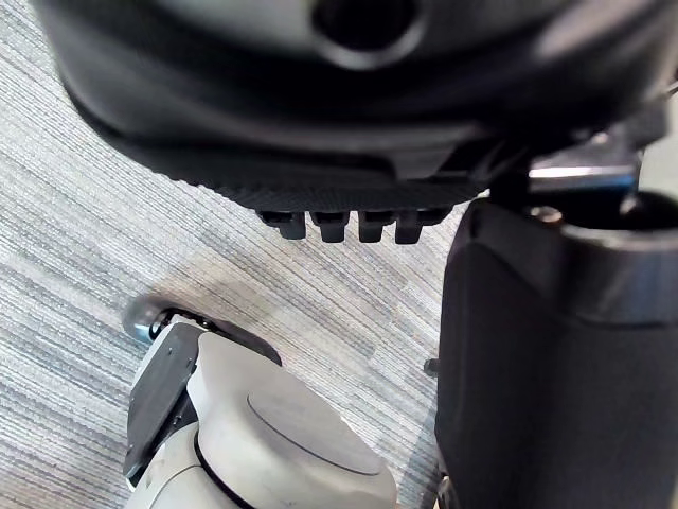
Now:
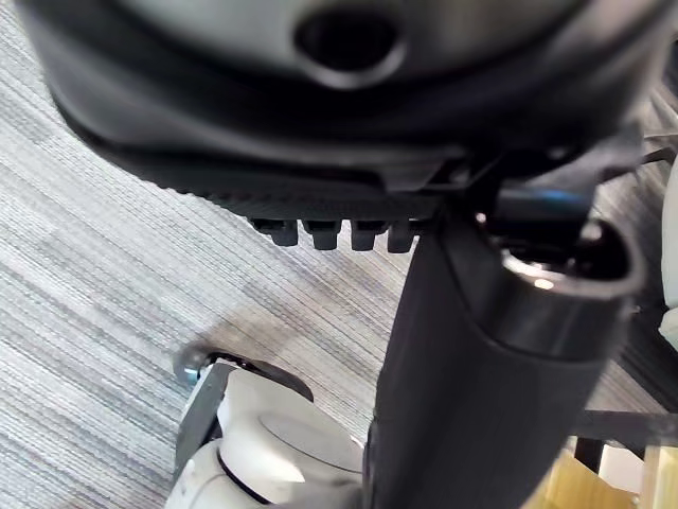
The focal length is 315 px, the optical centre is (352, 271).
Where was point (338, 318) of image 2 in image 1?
[311, 273]
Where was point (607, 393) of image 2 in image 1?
hidden
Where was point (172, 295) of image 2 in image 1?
[114, 241]
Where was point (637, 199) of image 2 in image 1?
hidden
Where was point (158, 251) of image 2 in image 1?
[94, 189]
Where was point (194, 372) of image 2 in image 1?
[146, 328]
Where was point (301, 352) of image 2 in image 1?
[270, 309]
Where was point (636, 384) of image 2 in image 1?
hidden
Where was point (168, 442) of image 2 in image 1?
[121, 405]
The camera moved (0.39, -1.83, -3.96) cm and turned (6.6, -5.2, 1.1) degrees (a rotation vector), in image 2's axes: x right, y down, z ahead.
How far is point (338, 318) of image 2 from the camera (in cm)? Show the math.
In image 1: (311, 273)
Lens distortion: small
Corrected for the turn = (311, 273) rotated by (-6.6, 5.2, -1.1) degrees = (340, 310)
Shift in y = 310 − 318 = -8 px, too small to triangulate
Depth by eye ≈ 48.7 cm
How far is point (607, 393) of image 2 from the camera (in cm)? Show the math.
In image 1: hidden, so can't triangulate
Depth by eye ≈ 63.6 cm
